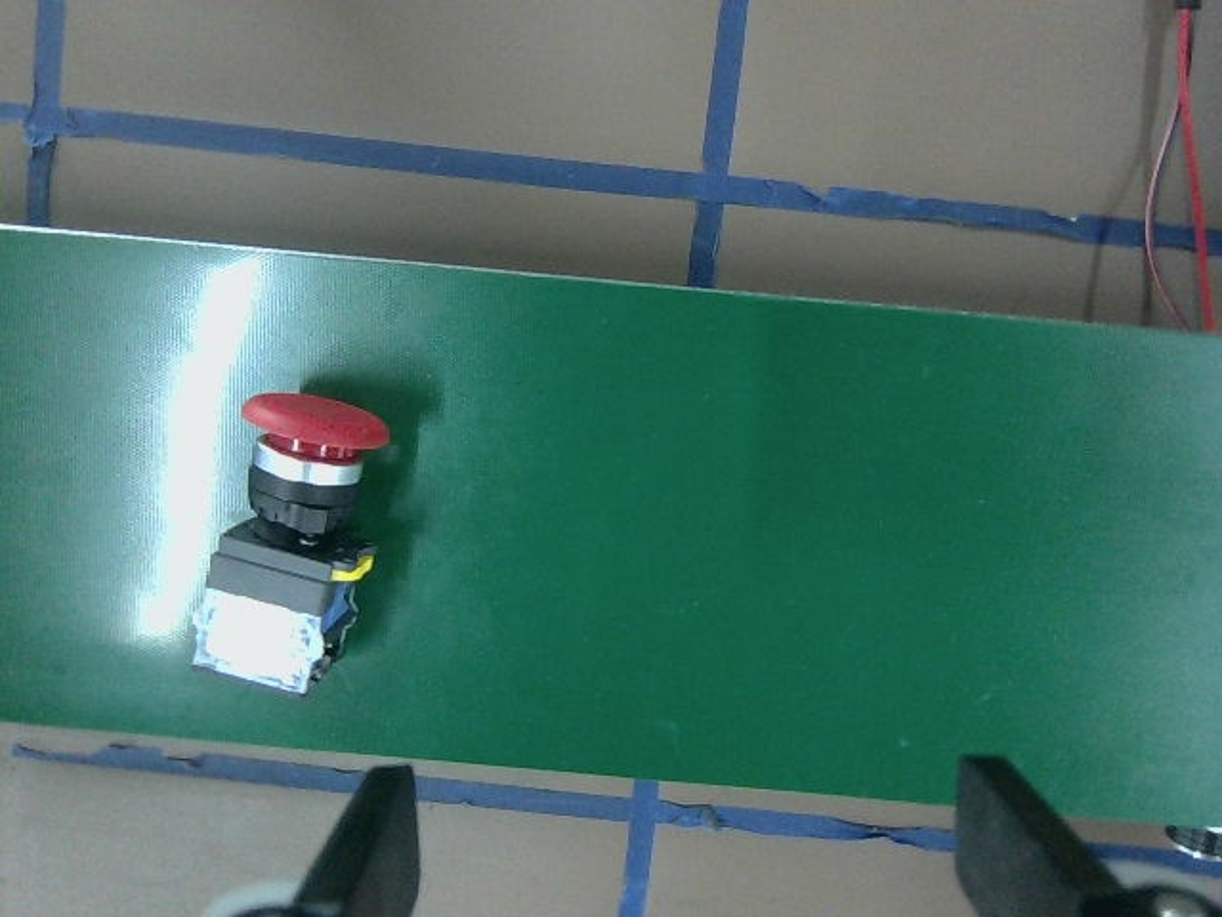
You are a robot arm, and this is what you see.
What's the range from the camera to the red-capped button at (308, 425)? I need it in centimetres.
Looks like 23.5 cm.
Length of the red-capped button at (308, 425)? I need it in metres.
Probably 0.038 m.
